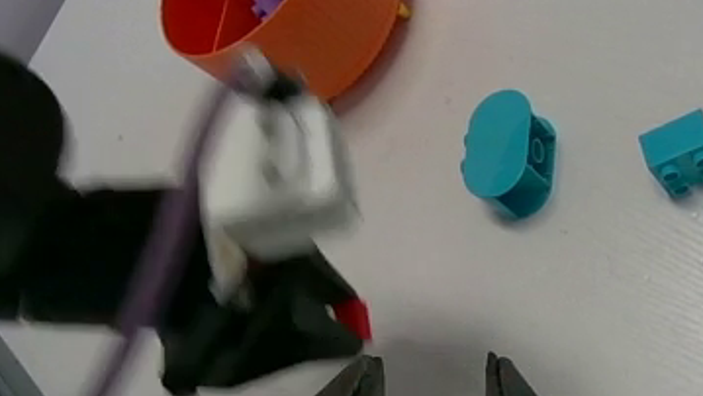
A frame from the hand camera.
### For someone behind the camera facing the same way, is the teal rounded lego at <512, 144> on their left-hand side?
no

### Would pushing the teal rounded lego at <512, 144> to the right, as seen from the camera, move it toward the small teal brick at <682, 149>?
yes

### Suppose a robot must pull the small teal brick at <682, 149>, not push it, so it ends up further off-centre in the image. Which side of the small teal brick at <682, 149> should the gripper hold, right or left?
right

